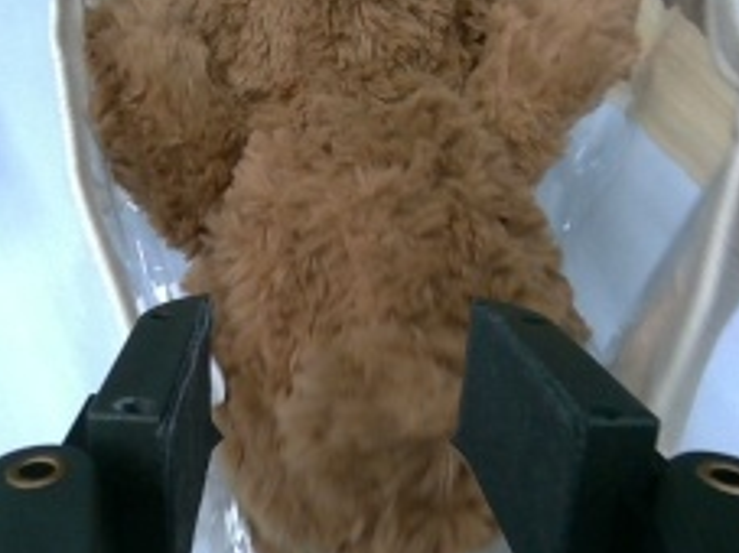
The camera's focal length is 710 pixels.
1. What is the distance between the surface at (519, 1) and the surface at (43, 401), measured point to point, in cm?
About 27.8 centimeters.
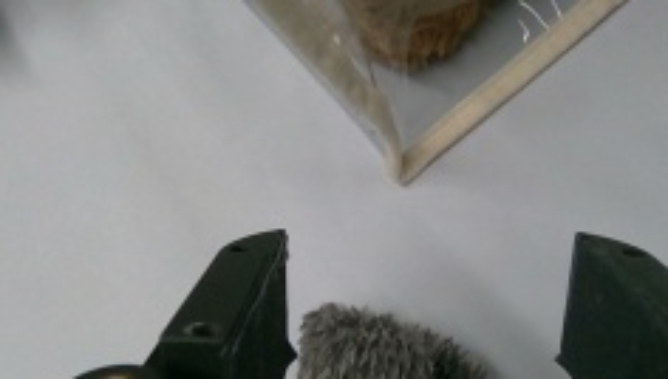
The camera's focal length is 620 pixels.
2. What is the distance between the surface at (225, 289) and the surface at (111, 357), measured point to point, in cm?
About 18.2 centimeters.
